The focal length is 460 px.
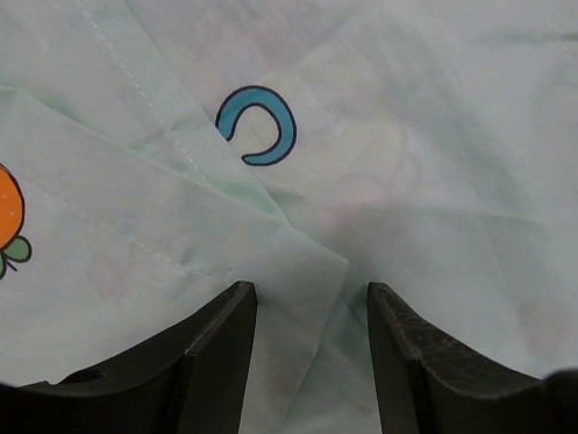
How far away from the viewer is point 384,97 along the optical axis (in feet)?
0.451

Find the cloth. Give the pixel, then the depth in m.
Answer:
(439,130), 0.135 m

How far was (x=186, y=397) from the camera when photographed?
3.07 inches

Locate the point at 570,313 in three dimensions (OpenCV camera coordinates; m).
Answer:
(0.088, 0.030, 0.133)

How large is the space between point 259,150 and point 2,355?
0.120 m

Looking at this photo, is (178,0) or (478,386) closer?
(478,386)

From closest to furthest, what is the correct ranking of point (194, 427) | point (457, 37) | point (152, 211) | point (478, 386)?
point (478, 386) → point (194, 427) → point (457, 37) → point (152, 211)

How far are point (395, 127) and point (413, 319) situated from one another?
61mm

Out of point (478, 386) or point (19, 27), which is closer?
point (478, 386)

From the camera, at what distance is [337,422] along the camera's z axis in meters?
0.150

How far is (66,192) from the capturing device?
158mm

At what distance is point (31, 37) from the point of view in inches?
6.11

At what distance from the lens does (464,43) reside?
0.132 metres

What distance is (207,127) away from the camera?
0.147 metres

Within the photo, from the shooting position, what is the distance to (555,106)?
0.129 m

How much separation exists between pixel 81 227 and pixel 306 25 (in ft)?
0.323

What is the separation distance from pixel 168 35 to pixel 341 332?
107 mm

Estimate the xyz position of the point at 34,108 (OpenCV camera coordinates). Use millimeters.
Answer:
(-83, -35, 157)
